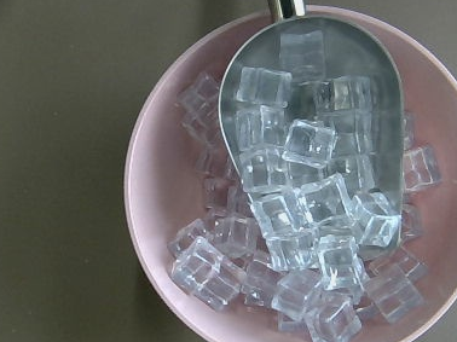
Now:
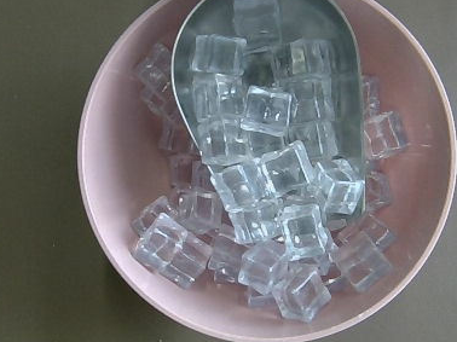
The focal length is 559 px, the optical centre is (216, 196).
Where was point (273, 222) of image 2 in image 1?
[310, 252]
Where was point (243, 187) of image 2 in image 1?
[281, 216]
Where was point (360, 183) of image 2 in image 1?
[397, 217]
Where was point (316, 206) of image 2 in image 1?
[352, 237]
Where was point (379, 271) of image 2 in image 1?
[409, 303]
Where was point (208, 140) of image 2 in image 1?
[249, 169]
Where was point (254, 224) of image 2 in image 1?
[291, 252]
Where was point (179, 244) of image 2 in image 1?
[215, 268]
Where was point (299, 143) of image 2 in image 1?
[339, 176]
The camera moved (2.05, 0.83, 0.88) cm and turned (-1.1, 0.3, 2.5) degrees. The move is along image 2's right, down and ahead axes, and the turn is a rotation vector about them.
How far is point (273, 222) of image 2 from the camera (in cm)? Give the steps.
Match in image 1: (310, 252)
Lens distortion: small
Corrected for the turn = (310, 252) rotated by (1.1, -0.3, -2.5) degrees = (309, 237)
Parallax in x = 309 - 273 = 36 px
Pixels from centre = 309 - 216 = 93 px
Depth = (focal length * move right - pixels from centre * move ahead) / parallax = (559 * 2.05 - 93 * 0.88) / 36 = (1145.95 - 81.84) / 36 = 1064.11 / 36 = 29.6 cm
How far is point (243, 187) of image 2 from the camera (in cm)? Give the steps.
Match in image 1: (281, 216)
Lens distortion: small
Corrected for the turn = (281, 216) rotated by (1.1, -0.3, -2.5) degrees = (279, 202)
Parallax in x = 279 - 243 = 36 px
Pixels from centre = 279 - 216 = 63 px
Depth = (focal length * move right - pixels from centre * move ahead) / parallax = (559 * 2.05 - 63 * 0.88) / 36 = (1145.95 - 55.44) / 36 = 1090.51 / 36 = 30.3 cm
